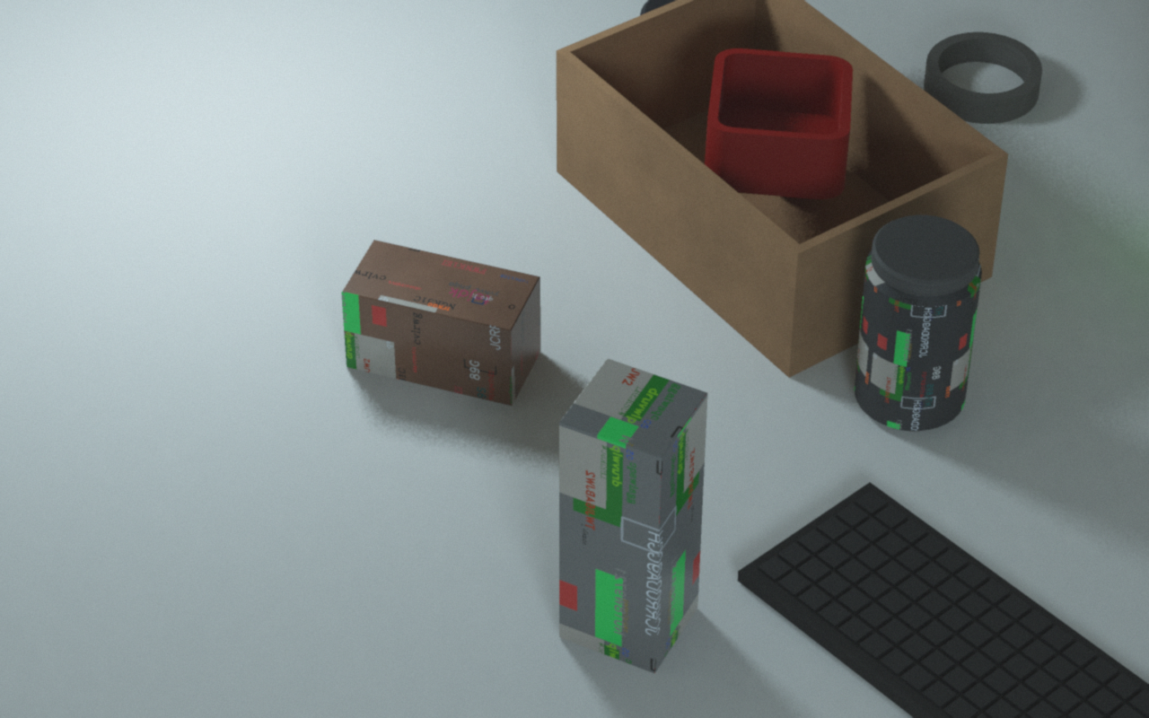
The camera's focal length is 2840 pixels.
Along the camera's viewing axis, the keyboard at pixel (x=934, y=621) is 6.2 ft out.
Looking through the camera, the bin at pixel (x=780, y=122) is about 7.3 ft away.
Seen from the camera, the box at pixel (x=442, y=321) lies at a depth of 6.7 ft.
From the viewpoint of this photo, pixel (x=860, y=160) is 7.4 ft away.
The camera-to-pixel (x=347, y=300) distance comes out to 6.8 ft.
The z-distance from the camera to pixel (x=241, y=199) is 7.4 ft.
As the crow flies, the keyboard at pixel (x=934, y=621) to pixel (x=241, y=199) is 2.3 ft.
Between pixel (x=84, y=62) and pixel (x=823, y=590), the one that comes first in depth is pixel (x=823, y=590).
